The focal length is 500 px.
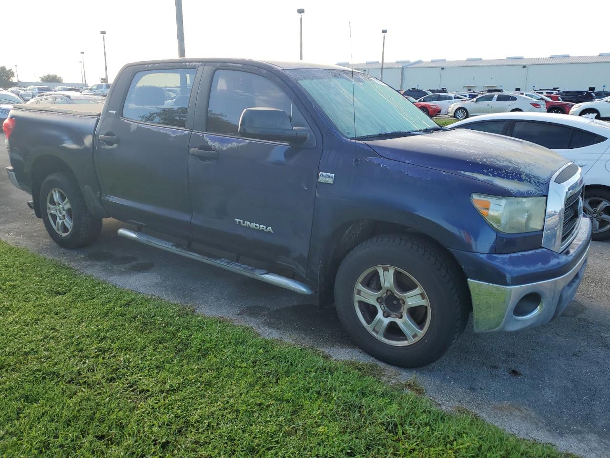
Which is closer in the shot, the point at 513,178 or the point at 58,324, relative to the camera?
the point at 513,178

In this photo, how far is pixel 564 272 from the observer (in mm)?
2906

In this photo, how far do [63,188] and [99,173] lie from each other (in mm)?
619

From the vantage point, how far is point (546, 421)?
8.96 ft

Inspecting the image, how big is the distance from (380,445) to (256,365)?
3.10 ft

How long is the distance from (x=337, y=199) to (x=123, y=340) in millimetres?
1715

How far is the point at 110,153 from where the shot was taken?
14.9 feet

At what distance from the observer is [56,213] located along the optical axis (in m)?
5.27

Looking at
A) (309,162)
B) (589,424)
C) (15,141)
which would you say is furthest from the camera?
(15,141)

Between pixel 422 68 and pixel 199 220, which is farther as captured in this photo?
pixel 422 68

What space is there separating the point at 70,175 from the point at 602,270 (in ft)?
18.1

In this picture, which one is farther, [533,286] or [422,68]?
[422,68]

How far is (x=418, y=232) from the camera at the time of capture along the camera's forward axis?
3119 millimetres

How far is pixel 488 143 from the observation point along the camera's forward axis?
340cm

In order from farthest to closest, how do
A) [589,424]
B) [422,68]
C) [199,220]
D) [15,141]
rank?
[422,68]
[15,141]
[199,220]
[589,424]

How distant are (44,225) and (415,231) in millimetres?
4682

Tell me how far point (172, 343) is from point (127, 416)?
2.46 ft

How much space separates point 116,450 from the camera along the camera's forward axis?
7.79ft

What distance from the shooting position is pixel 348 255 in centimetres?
324

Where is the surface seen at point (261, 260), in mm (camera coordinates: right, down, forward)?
(-325, 239, 3750)

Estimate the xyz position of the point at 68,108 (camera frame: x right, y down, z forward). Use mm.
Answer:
(-2592, -1318, 5453)

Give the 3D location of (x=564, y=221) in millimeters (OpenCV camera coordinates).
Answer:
(1629, -49, 3125)

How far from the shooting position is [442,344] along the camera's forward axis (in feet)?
9.73
